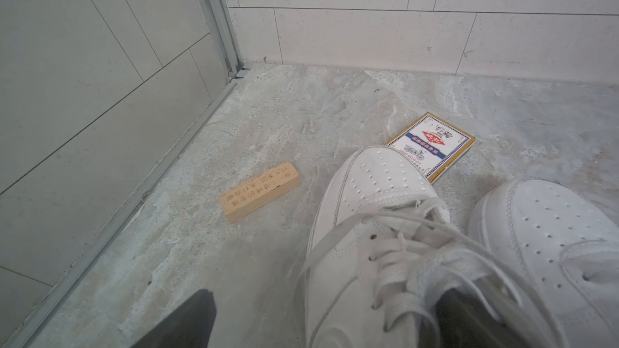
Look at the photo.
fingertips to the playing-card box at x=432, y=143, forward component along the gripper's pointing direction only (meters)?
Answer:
0.18 meters
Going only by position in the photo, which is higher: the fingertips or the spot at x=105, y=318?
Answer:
The fingertips
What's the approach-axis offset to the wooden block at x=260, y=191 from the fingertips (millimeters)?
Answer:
124 millimeters
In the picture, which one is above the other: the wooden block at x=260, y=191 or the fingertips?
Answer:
The wooden block at x=260, y=191
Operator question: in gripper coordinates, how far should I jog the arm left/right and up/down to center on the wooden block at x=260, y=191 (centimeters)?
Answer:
Left by 6 centimeters, then down by 3 centimeters
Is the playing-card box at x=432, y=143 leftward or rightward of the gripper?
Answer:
Right
